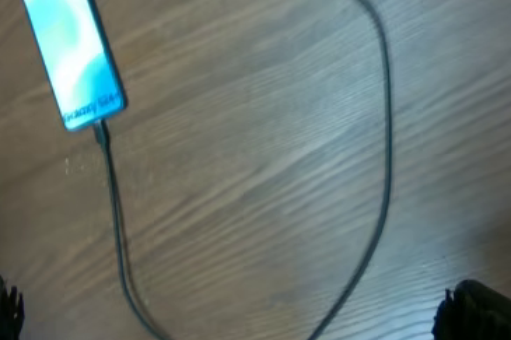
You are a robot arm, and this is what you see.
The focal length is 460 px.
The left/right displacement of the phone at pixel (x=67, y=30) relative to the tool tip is 17.0 cm left.
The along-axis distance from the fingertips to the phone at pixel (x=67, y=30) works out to 37.0 cm.
